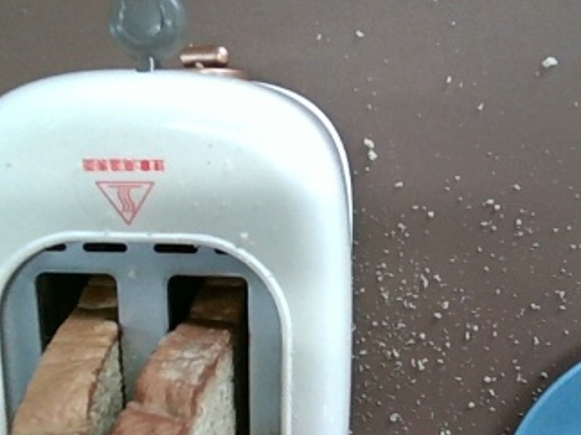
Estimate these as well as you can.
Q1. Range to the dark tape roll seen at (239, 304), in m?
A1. Not found.

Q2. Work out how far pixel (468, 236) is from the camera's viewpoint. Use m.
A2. 0.372 metres.

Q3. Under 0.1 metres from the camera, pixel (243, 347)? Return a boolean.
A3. False

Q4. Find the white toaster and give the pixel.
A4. (297, 175)

